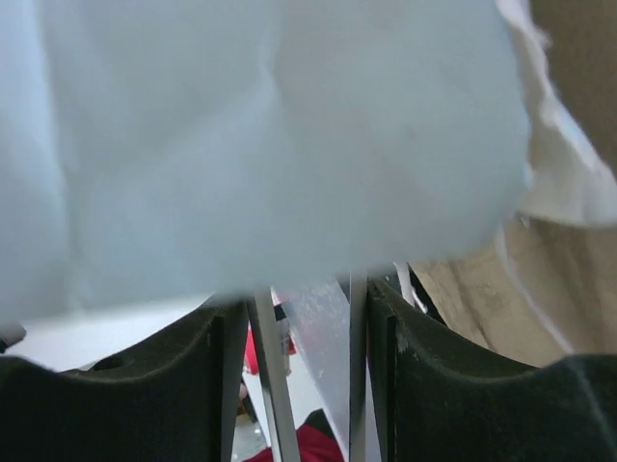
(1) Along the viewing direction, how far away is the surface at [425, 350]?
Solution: About 7.9 centimeters.
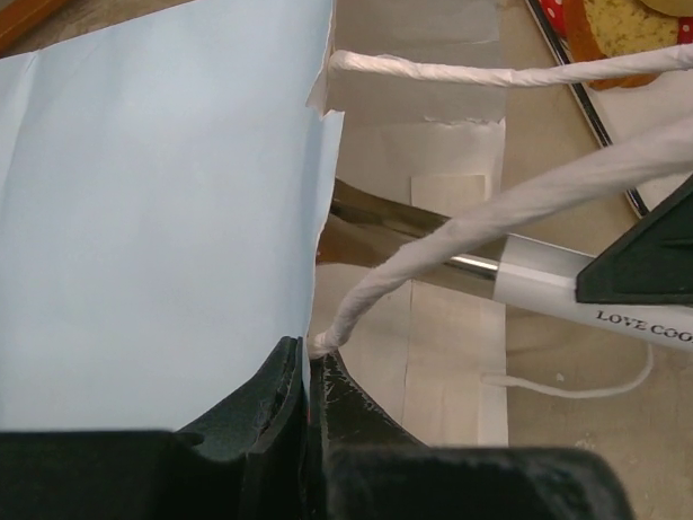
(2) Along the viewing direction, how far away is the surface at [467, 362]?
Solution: About 28.4 centimeters.
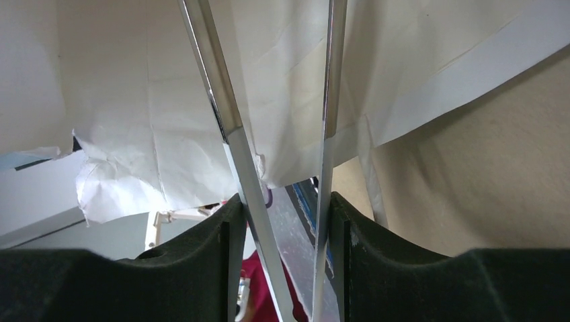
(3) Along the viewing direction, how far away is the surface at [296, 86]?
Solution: About 13.8 centimeters.
